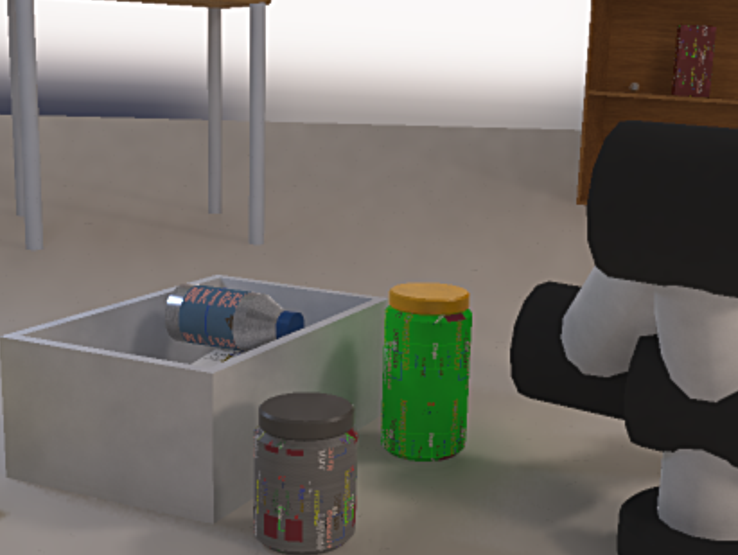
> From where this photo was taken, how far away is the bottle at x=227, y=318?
994 mm
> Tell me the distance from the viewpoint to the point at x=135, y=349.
1035 mm
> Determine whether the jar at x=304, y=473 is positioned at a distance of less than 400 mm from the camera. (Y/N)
N
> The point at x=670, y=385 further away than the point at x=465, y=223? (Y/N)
N
